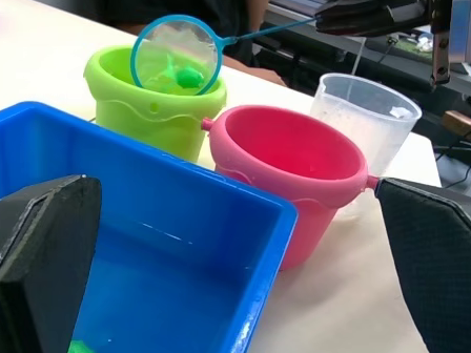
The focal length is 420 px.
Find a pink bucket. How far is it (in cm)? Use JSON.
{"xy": [279, 150], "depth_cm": 33.8}
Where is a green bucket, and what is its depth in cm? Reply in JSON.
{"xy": [165, 121], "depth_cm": 29.1}
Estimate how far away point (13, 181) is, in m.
0.266
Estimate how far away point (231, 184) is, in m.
0.244
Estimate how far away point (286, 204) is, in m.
0.240
